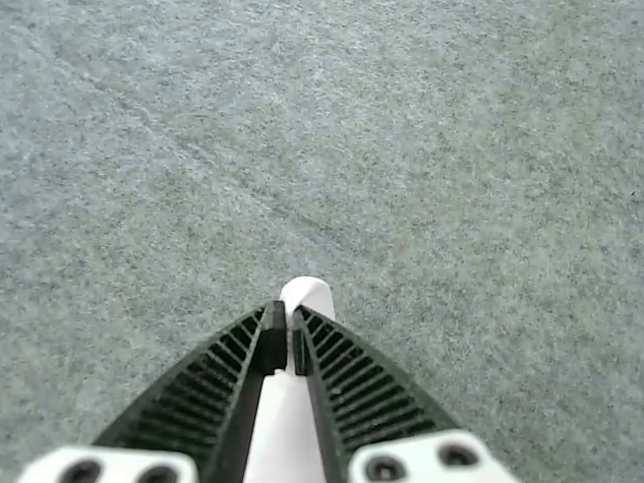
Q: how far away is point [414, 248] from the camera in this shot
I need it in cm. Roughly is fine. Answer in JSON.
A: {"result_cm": 22}
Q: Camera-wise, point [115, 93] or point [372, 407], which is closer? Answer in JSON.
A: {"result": "point [372, 407]"}
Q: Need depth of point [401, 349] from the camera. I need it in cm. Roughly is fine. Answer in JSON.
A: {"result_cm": 20}
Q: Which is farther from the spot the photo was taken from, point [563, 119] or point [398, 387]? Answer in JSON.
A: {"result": "point [563, 119]"}
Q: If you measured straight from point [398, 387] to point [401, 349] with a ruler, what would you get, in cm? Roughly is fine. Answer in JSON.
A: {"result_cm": 11}
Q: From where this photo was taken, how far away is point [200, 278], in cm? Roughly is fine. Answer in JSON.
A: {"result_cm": 20}
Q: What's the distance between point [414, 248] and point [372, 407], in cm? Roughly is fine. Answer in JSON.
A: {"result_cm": 14}
